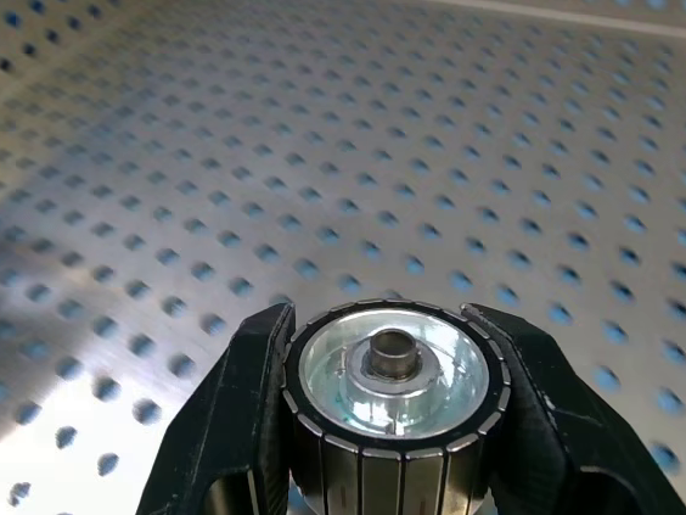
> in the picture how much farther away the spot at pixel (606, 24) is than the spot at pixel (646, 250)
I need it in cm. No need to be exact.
It's 8 cm deeper.
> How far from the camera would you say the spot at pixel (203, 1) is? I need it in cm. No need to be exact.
The camera is 29 cm from the spot at pixel (203, 1).
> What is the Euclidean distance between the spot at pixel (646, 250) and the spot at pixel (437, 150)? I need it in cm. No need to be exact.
Approximately 8 cm.
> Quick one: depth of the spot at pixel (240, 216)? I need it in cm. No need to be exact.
About 17 cm.
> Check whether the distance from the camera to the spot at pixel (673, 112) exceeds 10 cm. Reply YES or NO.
YES.
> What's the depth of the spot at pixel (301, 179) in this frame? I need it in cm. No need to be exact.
18 cm or so.
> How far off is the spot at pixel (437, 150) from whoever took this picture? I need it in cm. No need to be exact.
Maybe 19 cm.
